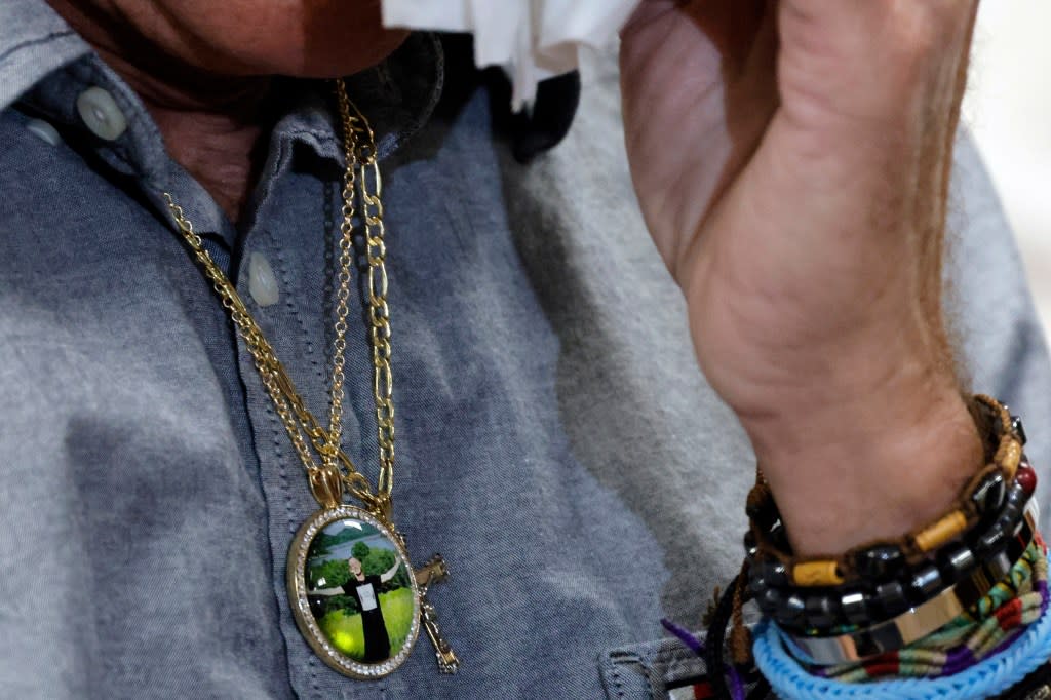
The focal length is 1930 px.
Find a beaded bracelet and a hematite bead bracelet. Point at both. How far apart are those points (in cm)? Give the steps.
Beaded bracelet: at (888, 588), depth ≈ 46.8 cm
Hematite bead bracelet: at (903, 560), depth ≈ 47.1 cm
Gap across the image ≈ 0.8 cm
Depth gap = 47.1 − 46.8 = 0.3 cm
Distance = √(gap across the image² + depth gap²) = √(0.8² + 0.3²) = 0.9 cm
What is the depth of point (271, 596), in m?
0.48
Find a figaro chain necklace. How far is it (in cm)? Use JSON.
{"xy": [346, 538], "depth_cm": 48.8}
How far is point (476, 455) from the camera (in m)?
0.53
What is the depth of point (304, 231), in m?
0.53
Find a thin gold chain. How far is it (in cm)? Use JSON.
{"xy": [379, 333], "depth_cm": 52.9}
